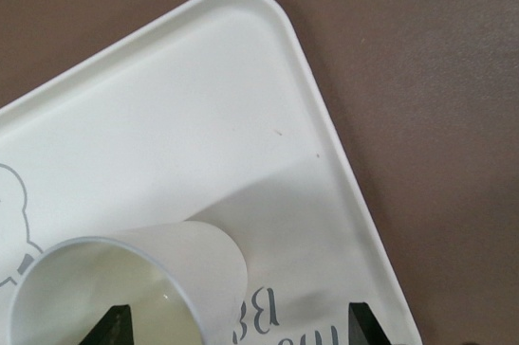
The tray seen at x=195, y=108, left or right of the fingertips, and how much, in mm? Roughly 25 millimeters left.
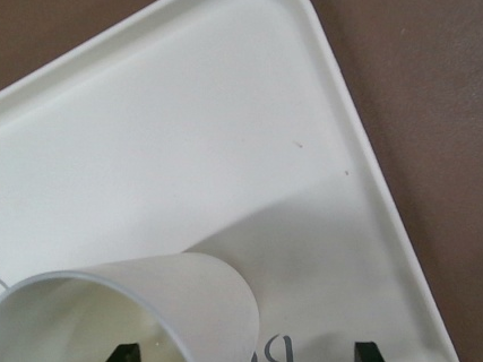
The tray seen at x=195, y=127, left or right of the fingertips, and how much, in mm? Roughly 24 millimeters left.
